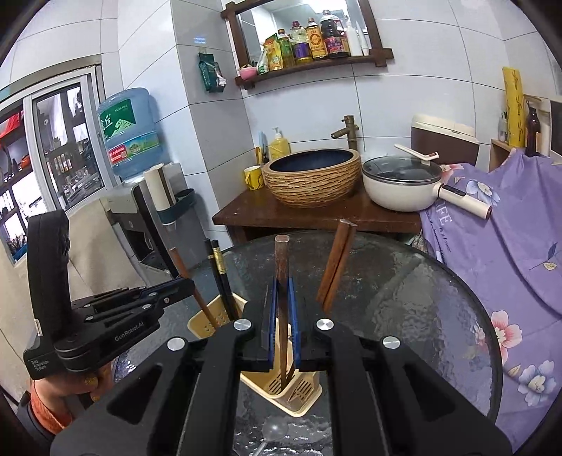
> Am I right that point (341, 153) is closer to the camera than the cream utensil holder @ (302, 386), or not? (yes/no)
no
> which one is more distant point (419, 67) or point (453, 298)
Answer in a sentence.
Between point (419, 67) and point (453, 298), the greater distance from the camera belongs to point (419, 67).
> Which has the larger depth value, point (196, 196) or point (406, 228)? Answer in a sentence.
Looking at point (196, 196) and point (406, 228), the one further back is point (196, 196).
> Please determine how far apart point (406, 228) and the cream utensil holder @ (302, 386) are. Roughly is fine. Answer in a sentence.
In the real scene, point (406, 228) and the cream utensil holder @ (302, 386) are separated by 560 mm, point to point.
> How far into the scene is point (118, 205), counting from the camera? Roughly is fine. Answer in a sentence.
The distance from the camera to point (118, 205) is 777 mm.
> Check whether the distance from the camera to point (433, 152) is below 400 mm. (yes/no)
no
